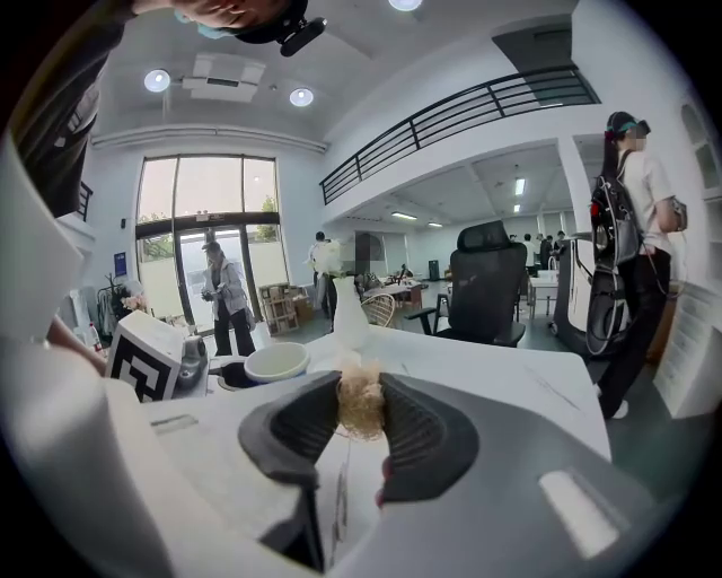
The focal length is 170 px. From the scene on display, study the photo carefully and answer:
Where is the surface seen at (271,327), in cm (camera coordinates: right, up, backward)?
(-162.0, -68.9, -274.7)

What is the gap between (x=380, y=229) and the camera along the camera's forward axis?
18.920ft

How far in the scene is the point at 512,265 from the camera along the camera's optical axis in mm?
751

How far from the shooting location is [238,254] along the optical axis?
337.7cm

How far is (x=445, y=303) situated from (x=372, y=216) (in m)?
4.342

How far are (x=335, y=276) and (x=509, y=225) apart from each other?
6.638 metres

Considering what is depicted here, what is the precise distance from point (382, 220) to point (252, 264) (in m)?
4.307

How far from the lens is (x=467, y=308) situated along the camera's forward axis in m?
1.001

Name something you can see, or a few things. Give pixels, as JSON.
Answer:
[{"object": "cup", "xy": [276, 361]}]

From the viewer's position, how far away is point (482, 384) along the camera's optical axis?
0.798 feet

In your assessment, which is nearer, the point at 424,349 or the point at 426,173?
the point at 424,349

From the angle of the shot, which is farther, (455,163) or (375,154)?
(375,154)

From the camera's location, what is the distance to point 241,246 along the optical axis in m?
3.386

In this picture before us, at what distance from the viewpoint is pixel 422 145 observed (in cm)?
239.7

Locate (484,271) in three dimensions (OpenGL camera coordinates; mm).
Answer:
(737, 106, -905)

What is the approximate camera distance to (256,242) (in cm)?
363.8

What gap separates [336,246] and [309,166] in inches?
204.91

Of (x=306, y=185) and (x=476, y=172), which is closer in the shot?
(x=476, y=172)
